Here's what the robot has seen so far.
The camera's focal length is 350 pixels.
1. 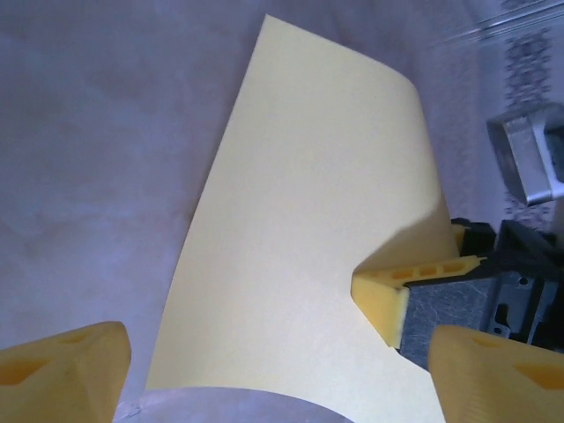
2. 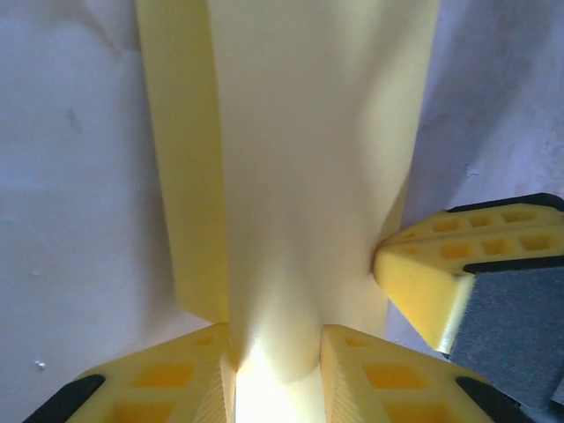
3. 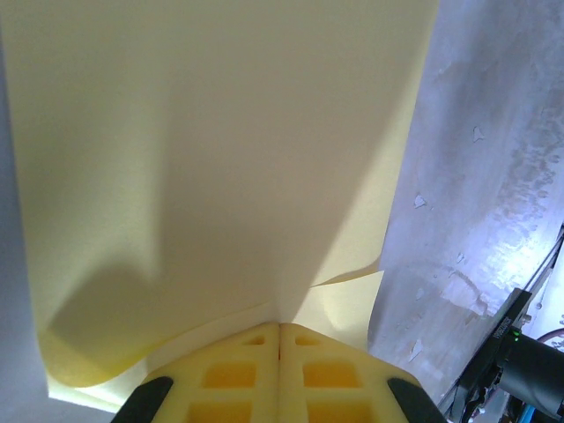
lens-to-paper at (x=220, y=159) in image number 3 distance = 2.6 in
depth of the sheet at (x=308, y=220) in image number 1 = 7.4 in
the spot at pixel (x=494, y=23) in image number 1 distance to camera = 28.3 in
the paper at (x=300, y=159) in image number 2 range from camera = 3.8 in
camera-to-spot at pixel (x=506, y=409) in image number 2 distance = 2.2 in
